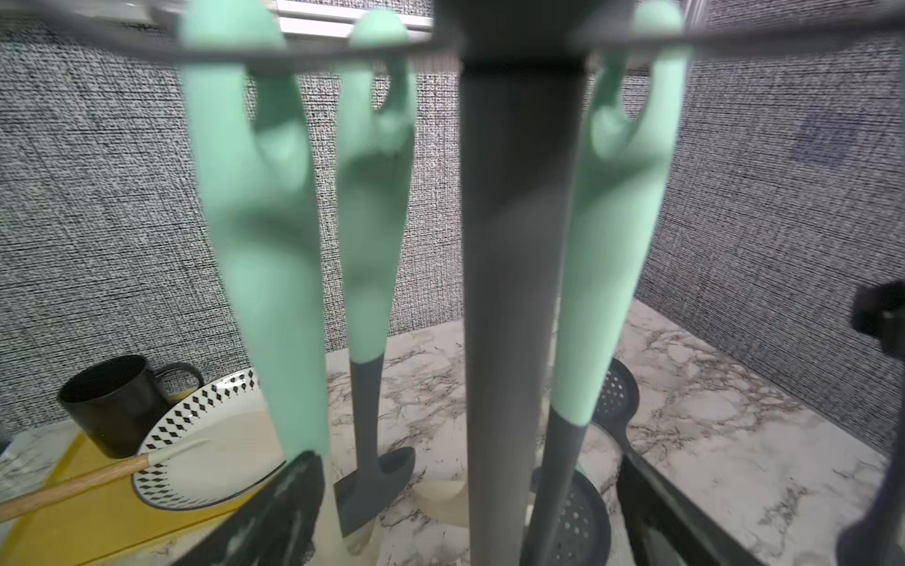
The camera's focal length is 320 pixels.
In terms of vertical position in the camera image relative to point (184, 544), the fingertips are further up.
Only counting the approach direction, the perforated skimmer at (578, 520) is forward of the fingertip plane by 13 cm.
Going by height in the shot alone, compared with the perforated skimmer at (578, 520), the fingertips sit higher.
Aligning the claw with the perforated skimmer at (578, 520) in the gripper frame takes 12 cm to the right and 27 cm down.
